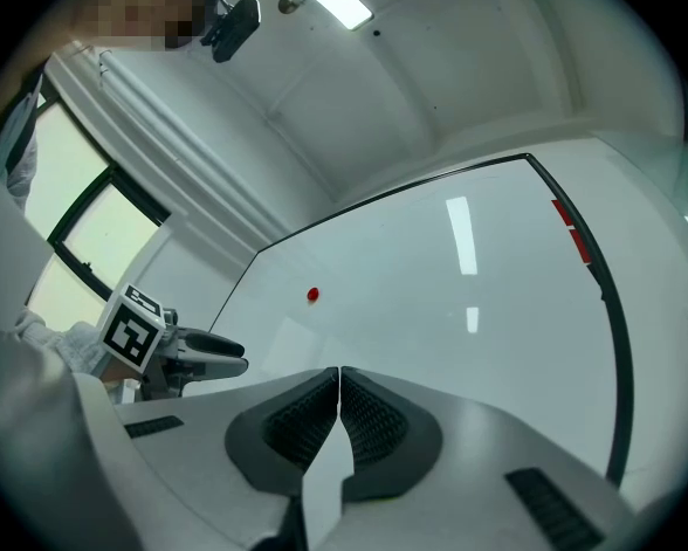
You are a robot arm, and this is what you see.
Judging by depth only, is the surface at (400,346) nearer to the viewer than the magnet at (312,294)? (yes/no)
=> Yes
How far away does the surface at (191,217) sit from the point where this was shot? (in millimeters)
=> Estimated at 1157 mm.
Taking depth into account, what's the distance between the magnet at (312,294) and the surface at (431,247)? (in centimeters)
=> Close to 24.2 cm.
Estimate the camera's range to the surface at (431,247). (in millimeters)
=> It's roughly 260 mm from the lens.
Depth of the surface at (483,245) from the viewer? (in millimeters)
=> That's 204 mm.
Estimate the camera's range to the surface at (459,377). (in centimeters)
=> About 14.1 cm.
